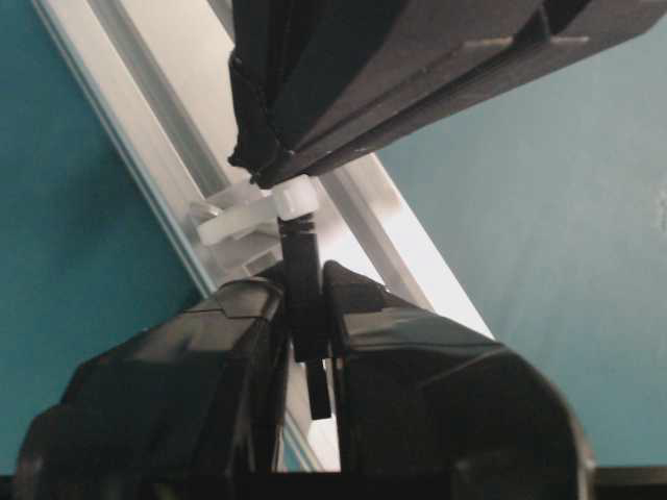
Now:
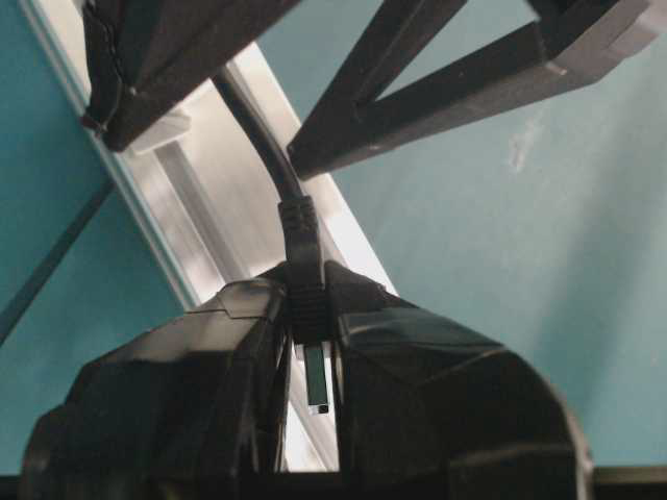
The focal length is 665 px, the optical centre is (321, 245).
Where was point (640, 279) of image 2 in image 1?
out of view
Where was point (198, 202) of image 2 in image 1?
hidden
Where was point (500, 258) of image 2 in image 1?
[654, 339]
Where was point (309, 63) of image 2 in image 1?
hidden
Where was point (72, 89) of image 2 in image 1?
[146, 191]
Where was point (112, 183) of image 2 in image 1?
[198, 295]
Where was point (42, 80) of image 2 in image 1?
[111, 179]
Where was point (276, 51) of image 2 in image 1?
hidden
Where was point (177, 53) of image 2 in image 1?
moved
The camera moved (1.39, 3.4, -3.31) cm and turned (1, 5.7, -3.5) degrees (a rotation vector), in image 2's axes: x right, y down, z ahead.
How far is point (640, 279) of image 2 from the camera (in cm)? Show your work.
In image 1: out of view, so can't triangulate
Depth ≈ 26.8 cm
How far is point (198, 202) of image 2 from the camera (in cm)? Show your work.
In image 1: hidden, so can't triangulate
Depth ≈ 19.0 cm
